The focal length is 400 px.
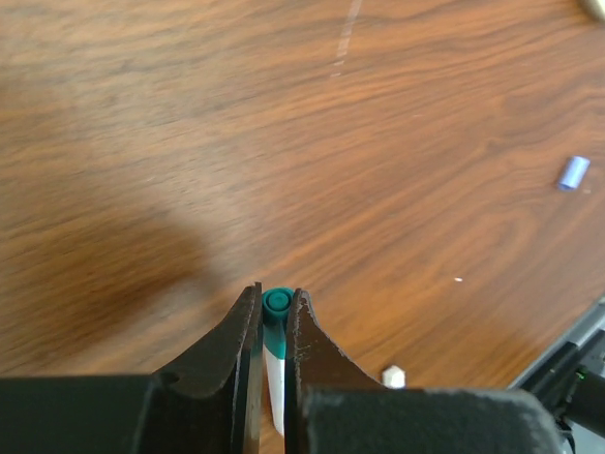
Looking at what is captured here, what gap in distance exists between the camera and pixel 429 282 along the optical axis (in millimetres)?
276

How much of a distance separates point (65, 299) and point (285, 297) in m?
0.08

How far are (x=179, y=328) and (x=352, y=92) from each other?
5.42 inches

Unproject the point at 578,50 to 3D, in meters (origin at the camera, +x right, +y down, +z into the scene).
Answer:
(0.221, -0.141, 0.322)

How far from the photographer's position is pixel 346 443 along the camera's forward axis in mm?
32

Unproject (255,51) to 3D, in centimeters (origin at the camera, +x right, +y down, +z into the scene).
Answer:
(-1.9, -7.2, 16.6)

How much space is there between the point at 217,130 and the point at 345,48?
7.7 cm

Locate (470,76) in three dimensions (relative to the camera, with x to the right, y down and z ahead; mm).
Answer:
(104, -94, 250)

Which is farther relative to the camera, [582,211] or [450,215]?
[582,211]

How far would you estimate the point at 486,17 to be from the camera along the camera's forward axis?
0.808ft

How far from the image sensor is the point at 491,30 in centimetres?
25.2

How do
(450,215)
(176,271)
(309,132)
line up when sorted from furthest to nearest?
1. (450,215)
2. (309,132)
3. (176,271)

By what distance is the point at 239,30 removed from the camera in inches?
6.28

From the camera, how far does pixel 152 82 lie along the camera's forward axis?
0.478 ft

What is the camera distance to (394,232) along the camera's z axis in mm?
243

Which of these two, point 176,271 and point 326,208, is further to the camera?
point 326,208

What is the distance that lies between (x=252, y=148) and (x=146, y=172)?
4.6 centimetres

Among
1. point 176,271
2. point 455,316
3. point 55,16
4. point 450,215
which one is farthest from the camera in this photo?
point 455,316

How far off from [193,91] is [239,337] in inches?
4.01

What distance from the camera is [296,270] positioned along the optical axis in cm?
20.5

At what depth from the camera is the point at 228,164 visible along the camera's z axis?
0.17 m

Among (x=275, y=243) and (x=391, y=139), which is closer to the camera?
(x=275, y=243)

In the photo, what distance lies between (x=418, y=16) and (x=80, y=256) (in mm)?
200
